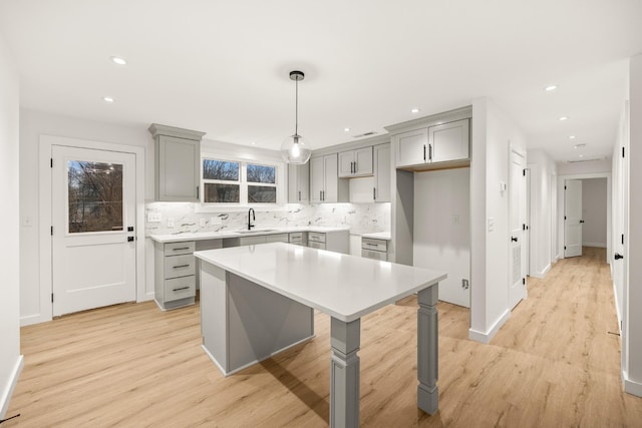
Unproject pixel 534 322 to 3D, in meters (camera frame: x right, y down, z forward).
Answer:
(2.45, 1.25, 3.39)

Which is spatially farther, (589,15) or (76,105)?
(76,105)

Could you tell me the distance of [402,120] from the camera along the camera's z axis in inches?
145

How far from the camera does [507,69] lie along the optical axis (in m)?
2.33

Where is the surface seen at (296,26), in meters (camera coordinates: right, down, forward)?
(-0.15, -1.15, 1.80)

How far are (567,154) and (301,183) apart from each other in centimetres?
534

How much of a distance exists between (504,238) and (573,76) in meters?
1.69

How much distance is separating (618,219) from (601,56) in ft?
8.35

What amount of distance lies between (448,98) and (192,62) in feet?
7.75

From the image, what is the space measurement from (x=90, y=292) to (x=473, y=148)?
4799 mm

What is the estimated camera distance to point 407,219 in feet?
13.9

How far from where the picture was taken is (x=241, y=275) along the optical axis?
1990 mm

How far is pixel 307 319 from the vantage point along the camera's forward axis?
293cm

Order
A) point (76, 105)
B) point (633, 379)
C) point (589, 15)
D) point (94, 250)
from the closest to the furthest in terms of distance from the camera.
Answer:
point (589, 15) → point (633, 379) → point (76, 105) → point (94, 250)

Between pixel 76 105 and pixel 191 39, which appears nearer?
pixel 191 39

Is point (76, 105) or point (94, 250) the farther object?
point (94, 250)

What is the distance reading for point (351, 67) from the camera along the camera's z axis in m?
2.33

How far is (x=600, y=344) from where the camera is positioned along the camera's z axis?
2.86 metres

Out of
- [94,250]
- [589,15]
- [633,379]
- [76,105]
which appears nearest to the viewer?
[589,15]

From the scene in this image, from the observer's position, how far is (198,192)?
430 cm

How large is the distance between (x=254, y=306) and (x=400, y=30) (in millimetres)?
2291

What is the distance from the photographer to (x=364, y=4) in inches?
63.1

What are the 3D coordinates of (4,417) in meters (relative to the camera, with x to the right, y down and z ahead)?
(-2.02, 1.30, 1.88)
